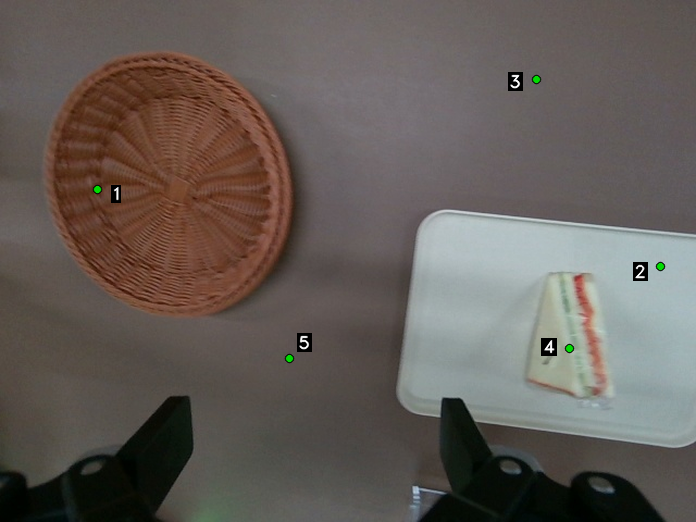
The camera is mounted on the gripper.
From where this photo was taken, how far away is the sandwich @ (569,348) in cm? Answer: Somewhere near 44.0 centimetres.
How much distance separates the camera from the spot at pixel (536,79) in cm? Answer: About 46.0 centimetres.
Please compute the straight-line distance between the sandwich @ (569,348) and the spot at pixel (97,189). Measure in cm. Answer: approx 58.0 centimetres
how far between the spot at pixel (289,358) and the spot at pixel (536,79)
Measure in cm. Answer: Around 44.5 centimetres.
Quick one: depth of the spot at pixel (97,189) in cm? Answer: Looks like 52.2 centimetres.
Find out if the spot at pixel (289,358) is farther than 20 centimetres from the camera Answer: yes
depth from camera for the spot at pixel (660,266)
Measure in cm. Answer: I'd say 48.6 centimetres.
